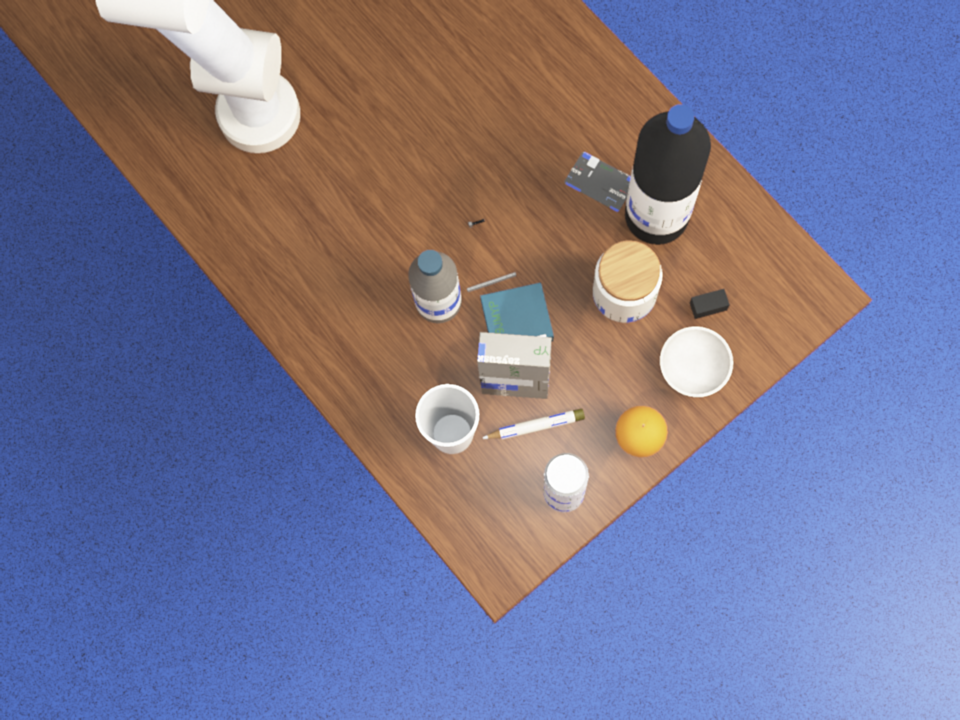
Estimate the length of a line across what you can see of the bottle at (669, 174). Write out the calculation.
Real size ≈ 8.4 cm
Opposite edges: (633, 164), (699, 183)
Apparent size = sqrt((699 - 633)^2 + (183 - 164)^2) = 69 px
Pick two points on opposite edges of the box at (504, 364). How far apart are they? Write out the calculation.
Real size ≈ 8.6 cm
Opposite edges: (478, 363), (549, 368)
Apparent size = sqrt((549 - 478)^2 + (368 - 363)^2) = 71 px
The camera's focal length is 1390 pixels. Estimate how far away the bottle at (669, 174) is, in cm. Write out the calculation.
Distance from the camera = focal length * real size / apparent size = 1390 * 8.4 / 69 = 169.2 cm
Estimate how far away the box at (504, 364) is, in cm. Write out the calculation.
Distance from the camera = focal length * real size / apparent size = 1390 * 8.6 / 71 = 168.4 cm
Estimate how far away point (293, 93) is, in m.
1.92
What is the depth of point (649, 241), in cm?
186.7
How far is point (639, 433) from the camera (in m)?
1.75
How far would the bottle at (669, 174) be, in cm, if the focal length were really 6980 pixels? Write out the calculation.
Distance from the camera = focal length * real size / apparent size = 6980 * 8.4 / 69 = 849.7 cm
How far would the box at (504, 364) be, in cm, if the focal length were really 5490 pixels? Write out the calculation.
Distance from the camera = focal length * real size / apparent size = 5490 * 8.6 / 71 = 665.0 cm
